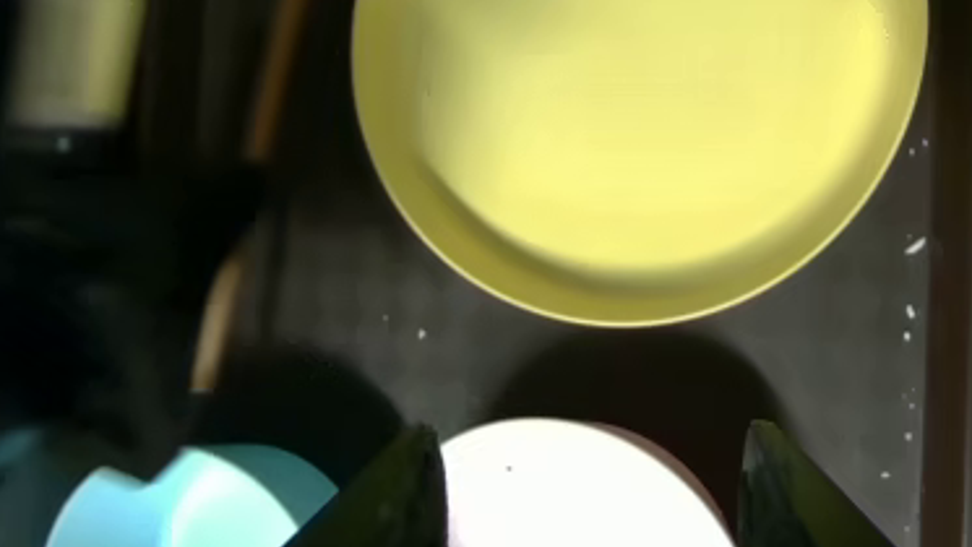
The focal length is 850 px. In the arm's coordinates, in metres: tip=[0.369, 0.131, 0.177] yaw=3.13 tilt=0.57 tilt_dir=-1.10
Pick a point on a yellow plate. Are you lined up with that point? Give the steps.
Yellow plate: at (637, 37)
Where the gripper would land: (749, 338)
Error right in the picture ≈ -0.035 m
Error up in the picture ≈ 0.099 m
Picture right, in the arm's axes = (cos(yaw), sin(yaw)) = (cos(3.13), sin(3.13)) = (-1.000, 0.012)
Picture up, in the arm's axes = (-sin(yaw), cos(yaw)) = (-0.012, -1.000)
Move = error right × picture right + error up × picture up = -0.035 × (-1.000, 0.012) + 0.099 × (-0.012, -1.000) = (0.034, -0.099) m
Target = tip + move = (0.369, 0.131) + (0.034, -0.099) = (0.403, 0.032) m
Length of the move = √(0.034² + (-0.099)²) = 0.105 m
Lined up (within 0.02 m)? 0.105 ≥ 0.02, so no
